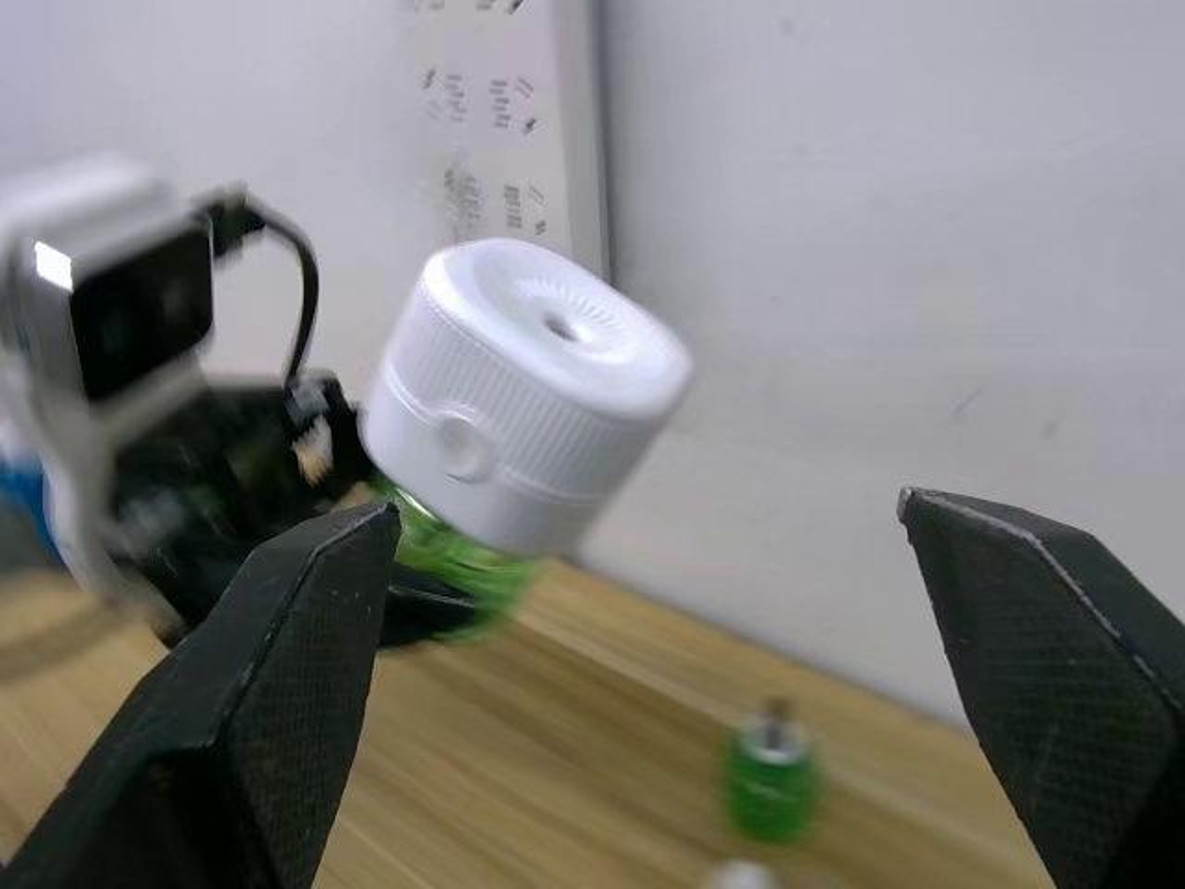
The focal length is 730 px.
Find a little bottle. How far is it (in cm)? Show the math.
Pixel: (771, 778)
Edge pixels: (723, 770), (819, 770)
Size in pixels = 819 - 723 = 96 px
True size ≈ 4.3 cm
Depth = focal length × true size / size in pixels = 730 × 4.3 / 96 = 32.7 cm
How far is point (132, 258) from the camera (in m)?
0.155
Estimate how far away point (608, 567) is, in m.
0.452
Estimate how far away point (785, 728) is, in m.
0.314
